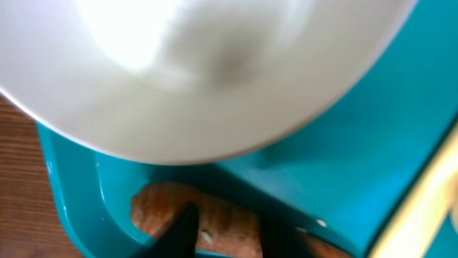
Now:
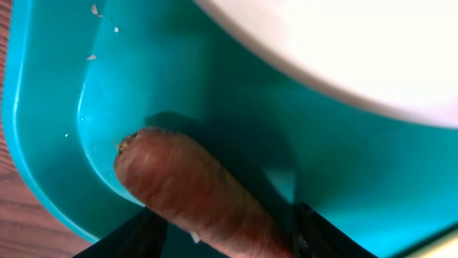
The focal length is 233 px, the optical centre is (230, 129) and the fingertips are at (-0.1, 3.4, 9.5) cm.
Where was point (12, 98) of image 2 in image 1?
[62, 206]
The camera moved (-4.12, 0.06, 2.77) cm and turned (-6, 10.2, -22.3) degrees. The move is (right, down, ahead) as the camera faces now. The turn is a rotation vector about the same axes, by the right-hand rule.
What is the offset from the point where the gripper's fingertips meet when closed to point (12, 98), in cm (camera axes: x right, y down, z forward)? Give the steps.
Match in image 1: (62, 206)
Lens distortion: small
With the camera's turn undone = (62, 206) rotated by (6, -10.2, 22.3) degrees = (-23, 103)
Shift in x = -23 - 12 = -35 px
Pixels from centre = -23 - 230 = -253 px
Depth = (focal length * move right - pixels from centre * move ahead) / shift = (233 * (-4.12) - (-253) * 2.77) / (-35) = (-959.96 - (-700.81)) / (-35) = -259.15 / (-35) = 7.4 cm
Right of the camera = (x - centre x) * depth / focal length = (12 - 230) * 7.4 / 233 = -6.9 cm
Down from the camera = (y - centre y) * depth / focal length = (98 - 129) * 7.4 / 233 = -1.0 cm
Offset = (right, down, depth) - fingertips = (-6.9, -1.0, 7.4) - (-0.1, 3.4, 9.5) = (-6.8, -4.4, -2.1) cm
Between the fingers? no
